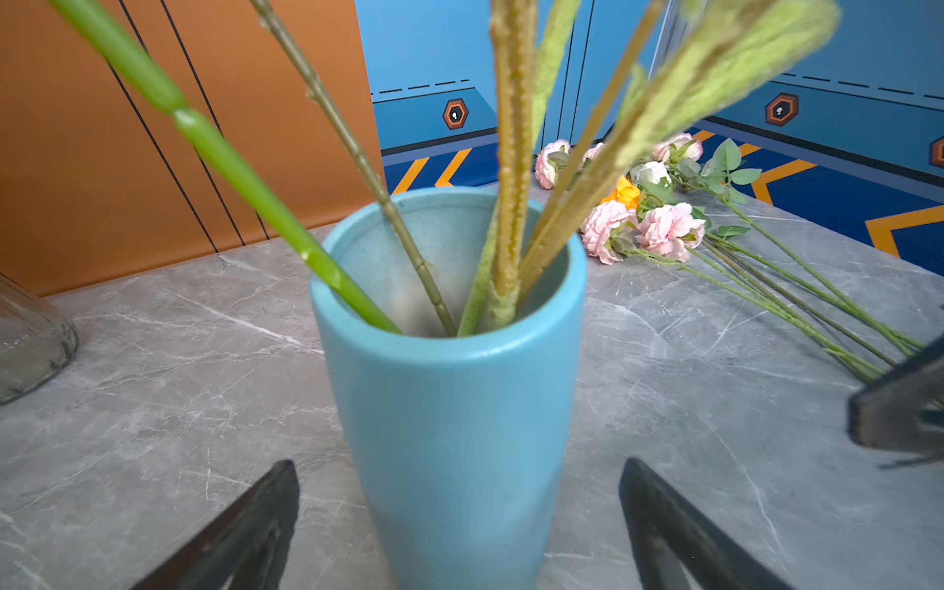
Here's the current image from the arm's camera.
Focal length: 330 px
What move in the plane normal to the approach direction makes the tool tip face the vase located at 454,410 head-on?
Answer:
Translate 0.1 centimeters left and 3.7 centimeters up.
Depth estimate for the vase located at 454,410, please.
Answer:
Looks like 6.7 centimeters.
